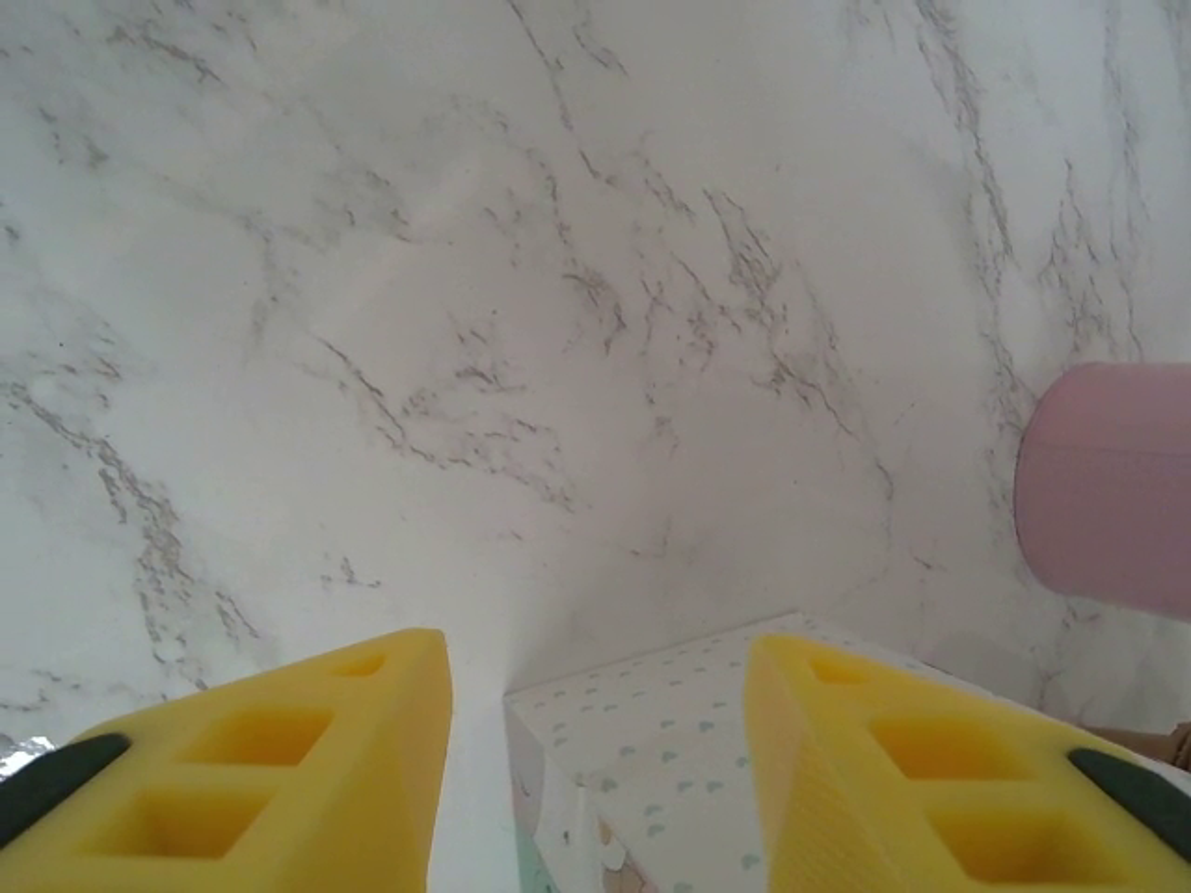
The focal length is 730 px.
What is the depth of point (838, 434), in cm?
25.6
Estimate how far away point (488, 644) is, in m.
0.204
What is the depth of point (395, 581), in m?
0.191
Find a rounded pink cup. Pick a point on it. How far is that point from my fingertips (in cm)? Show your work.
Where the fingertips would meet: at (600, 671), depth ≈ 9.5 cm
Rounded pink cup: at (1102, 488), depth ≈ 27.5 cm
Ahead = object depth − fingertip depth = 27.5 − 9.5 = 18.0 cm
Right of the fingertips ≈ 19.4 cm
Down from the fingertips ≈ -1.3 cm
Total distance = √(ahead² + right² + down²) = √(18.0² + 19.4² + (-1.3)²) = 26.5 cm
